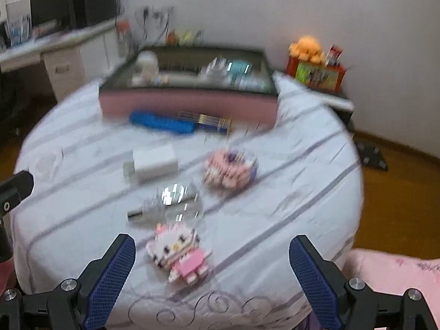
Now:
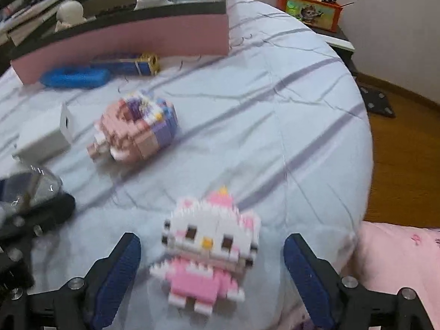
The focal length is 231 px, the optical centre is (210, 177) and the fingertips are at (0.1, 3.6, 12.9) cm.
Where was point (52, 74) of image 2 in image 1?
[141, 116]
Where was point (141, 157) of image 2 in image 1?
[239, 187]
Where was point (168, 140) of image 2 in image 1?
[252, 178]
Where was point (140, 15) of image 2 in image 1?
[221, 92]
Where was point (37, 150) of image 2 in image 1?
[153, 172]
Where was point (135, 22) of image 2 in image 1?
[217, 95]
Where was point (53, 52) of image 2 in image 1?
[144, 100]
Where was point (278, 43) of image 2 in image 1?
[305, 119]
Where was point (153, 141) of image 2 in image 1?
[248, 179]
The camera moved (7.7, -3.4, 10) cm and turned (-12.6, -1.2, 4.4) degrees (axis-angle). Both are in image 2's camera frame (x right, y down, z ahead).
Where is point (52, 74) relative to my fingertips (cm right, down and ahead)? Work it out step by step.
In image 1: (141, 116)
Lens distortion: too large to triangulate
Depth ≈ 19.8 cm
Right of the camera ≈ -18.0 cm
Down from the camera ≈ -11.8 cm
From the fingertips = (right, down, depth) − fingertips = (-18.0, -11.8, 19.8) − (0.1, 3.6, 12.9) = (-18.1, -15.4, 6.9) cm
Between the fingers? no
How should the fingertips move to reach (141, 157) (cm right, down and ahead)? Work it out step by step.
In image 1: (239, 187)
Lens distortion: small
Without the rotation = (239, 187) rotated by (12.6, 1.2, -4.4) degrees = (243, 133)
Disparity in x = 243 − 141 = 102 px
Pixels from centre = 243 − 210 = 33 px
Depth = (focal length × move right − pixels from centre × move ahead) ÷ disparity = (231 × 7.7 − 33 × 10) ÷ 102 = (1778.7 − 330) ÷ 102 = 1448.7 ÷ 102 = 14.2 cm
Right of the camera ≈ -4.4 cm
Down from the camera ≈ -1.3 cm
From the fingertips = (right, down, depth) − fingertips = (-4.4, -1.3, 14.2) − (0.1, 3.6, 12.9) = (-4.5, -4.9, 1.3) cm
Between the fingers? no
